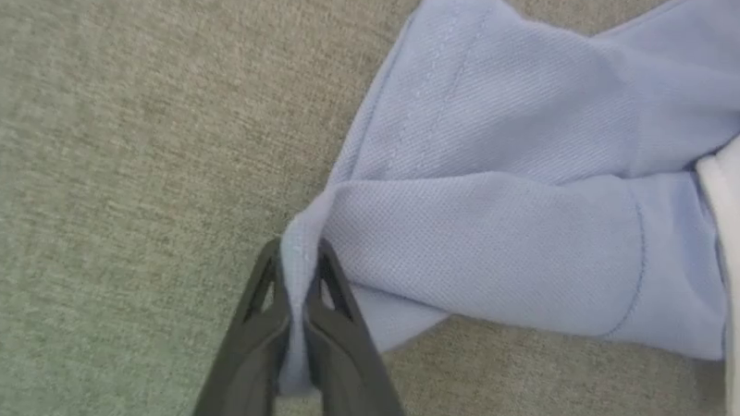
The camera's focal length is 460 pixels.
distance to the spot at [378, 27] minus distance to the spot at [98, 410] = 23 millimeters
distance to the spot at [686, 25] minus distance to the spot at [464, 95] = 52 millimeters
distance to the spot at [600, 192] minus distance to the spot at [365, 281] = 27 millimeters
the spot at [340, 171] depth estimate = 119 millimeters
